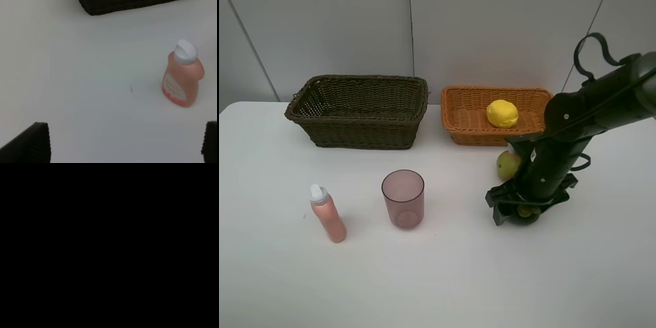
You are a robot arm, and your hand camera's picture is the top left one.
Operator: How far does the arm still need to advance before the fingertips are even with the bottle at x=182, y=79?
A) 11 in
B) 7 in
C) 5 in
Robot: B) 7 in
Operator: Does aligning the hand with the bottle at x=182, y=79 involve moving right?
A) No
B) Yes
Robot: B) Yes
